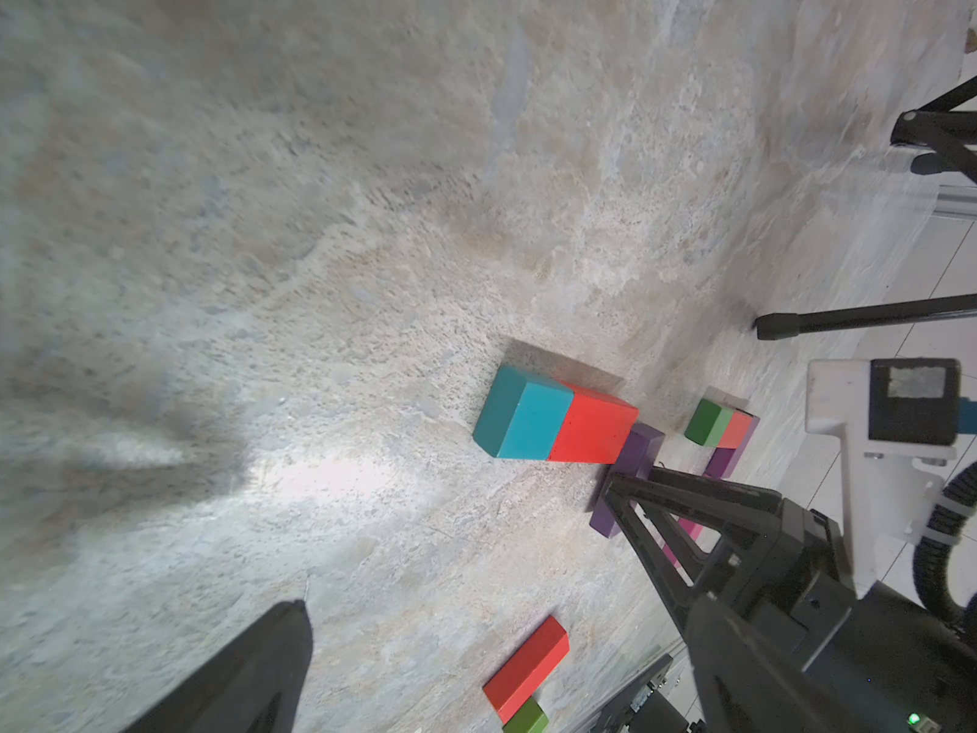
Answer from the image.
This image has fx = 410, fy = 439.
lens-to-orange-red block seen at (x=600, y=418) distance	7.0 inches
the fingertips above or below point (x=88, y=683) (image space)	above
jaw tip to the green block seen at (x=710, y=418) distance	9.5 inches
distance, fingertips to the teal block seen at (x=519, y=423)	2.4 inches
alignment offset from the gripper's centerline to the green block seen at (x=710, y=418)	right: 5.8 inches; down: 2.4 inches
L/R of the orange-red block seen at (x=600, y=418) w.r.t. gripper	right
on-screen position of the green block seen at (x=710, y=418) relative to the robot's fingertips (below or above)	above
